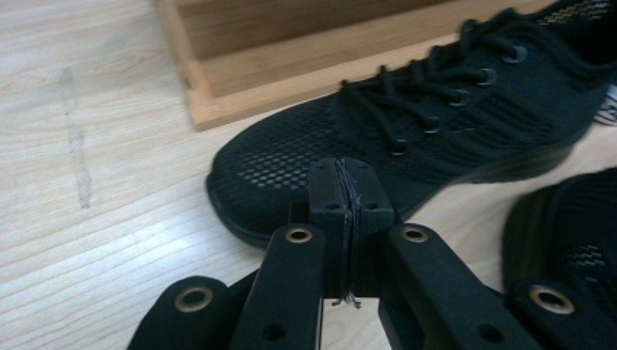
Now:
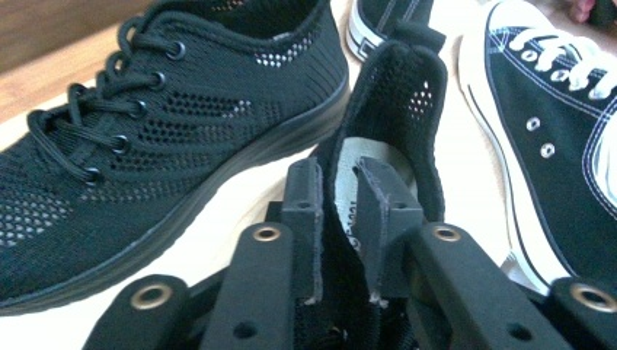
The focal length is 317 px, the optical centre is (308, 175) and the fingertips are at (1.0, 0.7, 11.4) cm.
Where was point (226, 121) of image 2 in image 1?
[510, 131]
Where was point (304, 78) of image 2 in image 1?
[585, 110]
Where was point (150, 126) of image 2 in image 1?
[459, 117]
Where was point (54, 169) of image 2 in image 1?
[369, 132]
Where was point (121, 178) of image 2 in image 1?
[417, 157]
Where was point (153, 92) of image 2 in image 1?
[477, 87]
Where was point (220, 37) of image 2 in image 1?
[557, 53]
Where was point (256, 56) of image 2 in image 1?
[572, 78]
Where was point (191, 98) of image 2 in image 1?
[502, 101]
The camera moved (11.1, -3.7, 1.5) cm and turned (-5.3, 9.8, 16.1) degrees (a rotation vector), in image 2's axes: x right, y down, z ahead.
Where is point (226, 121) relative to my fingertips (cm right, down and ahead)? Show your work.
In image 1: (510, 131)
Lens distortion: small
Without the rotation = (510, 131) rotated by (5.3, -9.8, -16.1) degrees = (423, 62)
Disparity in x = 423 - 226 = 197 px
Pixels from centre = 423 - 308 = 115 px
Depth = (focal length · move right - pixels from centre · move ahead) / disparity = (317 · 11.1 - 115 · 1.5) / 197 = (3518.7 - 172.5) / 197 = 3346.2 / 197 = 17.0 cm
Right of the camera = (x - centre x) · depth / focal length = (226 - 308) · 17.0 / 317 = -4.4 cm
Down from the camera = (y - centre y) · depth / focal length = (121 - 175) · 17.0 / 317 = -2.9 cm
From the fingertips = (right, down, depth) - fingertips = (-4.4, -2.9, 17.0) - (1.0, 0.7, 11.4) = (-5.4, -3.6, 5.6) cm
Is that point where the fingertips would close? no
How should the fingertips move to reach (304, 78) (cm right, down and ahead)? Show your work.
In image 1: (585, 110)
Lens distortion: small
Without the rotation = (585, 110) rotated by (5.3, -9.8, -16.1) degrees = (480, 27)
Disparity in x = 480 - 304 = 176 px
Pixels from centre = 480 - 308 = 172 px
Depth = (focal length · move right - pixels from centre · move ahead) / disparity = (317 · 11.1 - 172 · 1.5) / 176 = (3518.7 - 258) / 176 = 3260.7 / 176 = 18.5 cm
Right of the camera = (x - centre x) · depth / focal length = (304 - 308) · 18.5 / 317 = -0.2 cm
Down from the camera = (y - centre y) · depth / focal length = (78 - 175) · 18.5 / 317 = -5.7 cm
From the fingertips = (right, down, depth) - fingertips = (-0.2, -5.7, 18.5) - (1.0, 0.7, 11.4) = (-1.2, -6.4, 7.1) cm
Is that point where the fingertips would close? no
